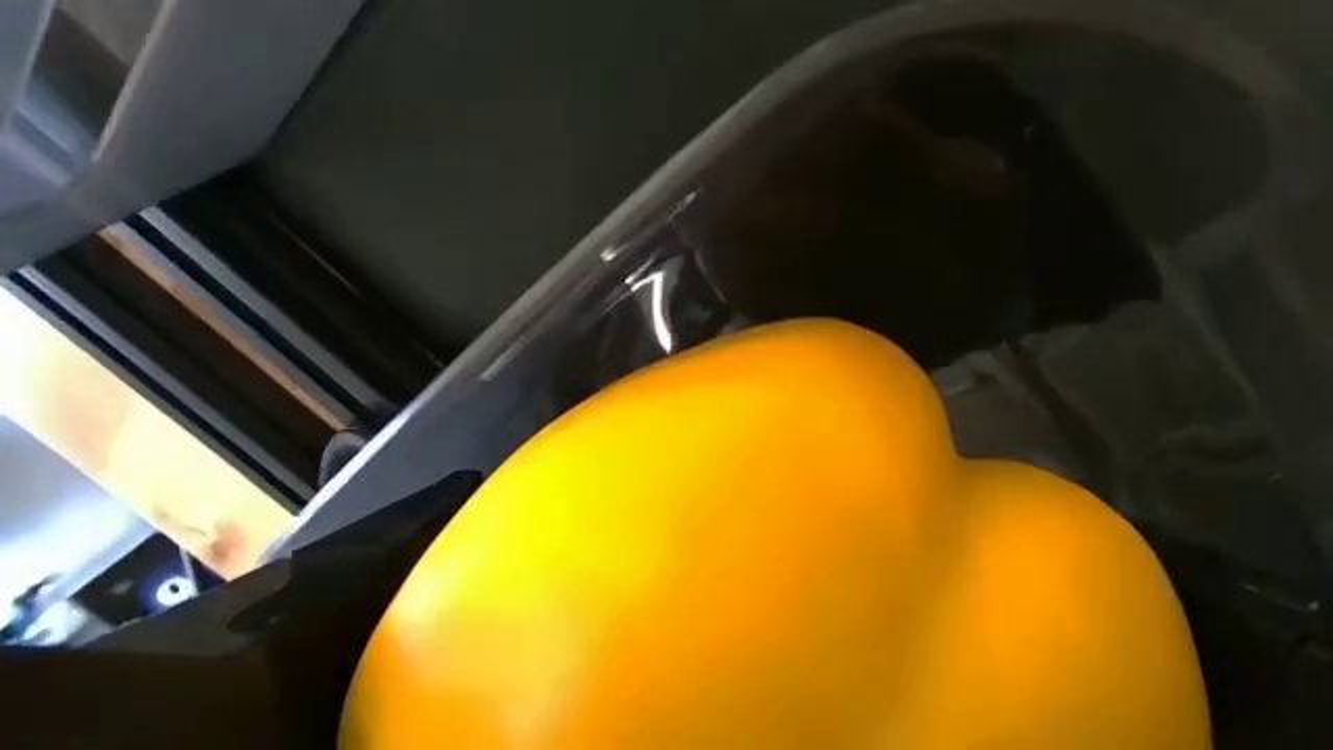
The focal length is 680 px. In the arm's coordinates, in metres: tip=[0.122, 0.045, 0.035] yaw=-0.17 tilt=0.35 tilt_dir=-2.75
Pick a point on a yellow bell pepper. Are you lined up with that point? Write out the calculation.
Yellow bell pepper: at (734, 573)
Going straight down, the gripper lands at: (788, 348)
Offset right in the image ≈ 0.008 m, after correcting for the viewing angle (in raw pixels, the point is left of the landing spot)
Offset up in the image ≈ 0.028 m, after correcting for the viewing angle (in raw pixels, the point is below the landing spot)
Image right, in the arm's axes = (cos(yaw), sin(yaw)) = (cos(-0.17), sin(-0.17)) = (0.986, -0.169)
Image up, in the arm's axes = (-sin(yaw), cos(yaw)) = (0.169, 0.986)
Move = offset right * image right + offset up * image up = 0.008 * (0.986, -0.169) + 0.028 * (0.169, 0.986) = (0.013, 0.026) m
New position = tip + move = (0.122, 0.045) + (0.013, 0.026) = (0.135, 0.071) m
Distance to move = sqrt(0.013^2 + 0.026^2) = 0.029 m
Lined up (within 0.02 m)? 0.029 >= 0.02, so no
